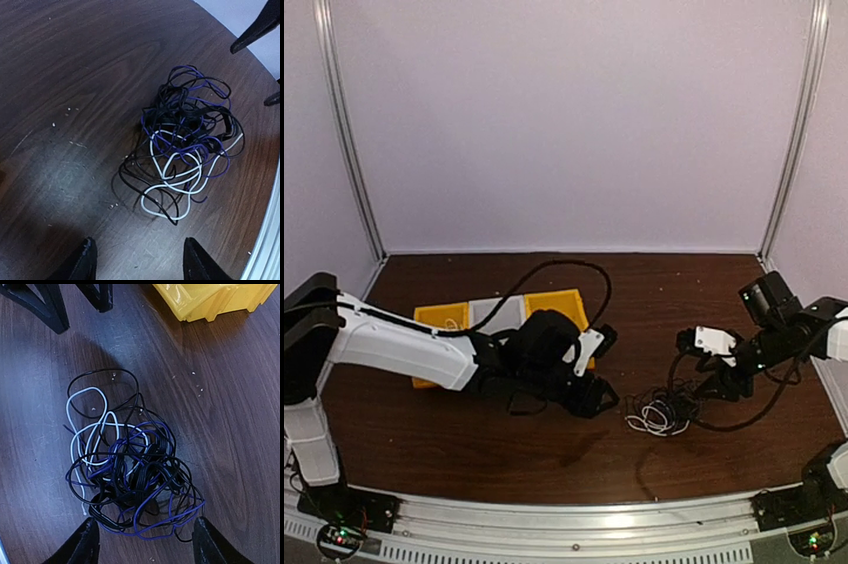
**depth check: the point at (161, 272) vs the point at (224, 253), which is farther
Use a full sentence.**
Checking the point at (161, 272) against the point at (224, 253), the farther from the camera turns out to be the point at (224, 253).

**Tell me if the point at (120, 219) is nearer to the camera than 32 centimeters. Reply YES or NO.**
YES.

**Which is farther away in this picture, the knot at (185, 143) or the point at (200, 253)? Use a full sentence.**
Between the point at (200, 253) and the knot at (185, 143), the one that lies farther from the camera is the knot at (185, 143).

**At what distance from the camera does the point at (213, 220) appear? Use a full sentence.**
Relative to the camera, the point at (213, 220) sits at a depth of 19.3 centimeters.

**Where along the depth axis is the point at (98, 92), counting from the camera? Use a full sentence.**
Measured from the camera, the point at (98, 92) is 19.7 centimeters away.

